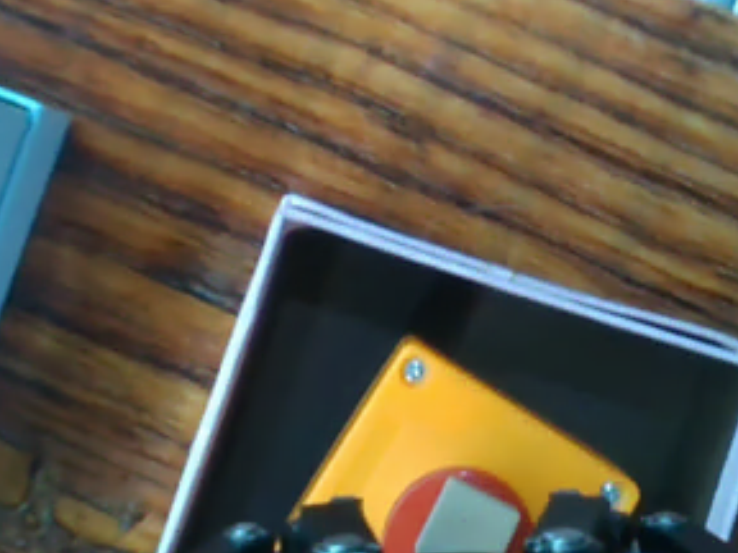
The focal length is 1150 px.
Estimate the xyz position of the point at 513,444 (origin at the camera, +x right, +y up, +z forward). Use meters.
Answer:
(0.040, -0.046, 0.322)

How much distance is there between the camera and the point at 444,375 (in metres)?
0.325

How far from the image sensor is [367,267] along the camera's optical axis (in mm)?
388

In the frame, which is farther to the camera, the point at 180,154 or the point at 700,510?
the point at 180,154

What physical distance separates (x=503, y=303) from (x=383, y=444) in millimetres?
83

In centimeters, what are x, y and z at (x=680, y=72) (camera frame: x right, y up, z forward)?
(10.7, 7.0, 38.8)

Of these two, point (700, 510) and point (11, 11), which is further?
point (11, 11)

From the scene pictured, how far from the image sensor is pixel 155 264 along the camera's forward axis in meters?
0.399

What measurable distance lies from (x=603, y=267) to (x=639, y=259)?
13 mm

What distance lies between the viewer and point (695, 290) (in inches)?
15.34

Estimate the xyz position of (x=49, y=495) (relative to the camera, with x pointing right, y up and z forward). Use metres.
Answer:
(-0.105, -0.072, 0.403)

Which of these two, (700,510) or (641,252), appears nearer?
(700,510)

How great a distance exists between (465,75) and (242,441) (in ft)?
0.471

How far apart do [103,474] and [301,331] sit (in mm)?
81

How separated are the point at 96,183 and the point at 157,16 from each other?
0.060 m

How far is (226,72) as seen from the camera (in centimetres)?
39.6

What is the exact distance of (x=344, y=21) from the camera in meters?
0.393

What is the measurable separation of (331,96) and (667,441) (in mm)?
163

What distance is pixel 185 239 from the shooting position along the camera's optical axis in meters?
0.398

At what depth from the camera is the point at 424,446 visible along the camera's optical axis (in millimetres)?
324

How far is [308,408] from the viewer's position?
1.286 feet
